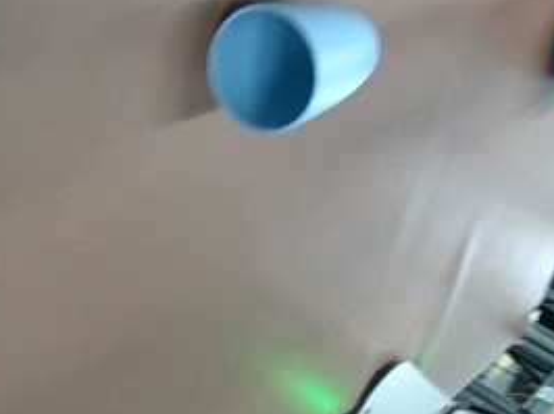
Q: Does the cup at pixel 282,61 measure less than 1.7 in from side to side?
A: No
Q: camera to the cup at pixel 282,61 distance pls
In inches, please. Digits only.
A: 20
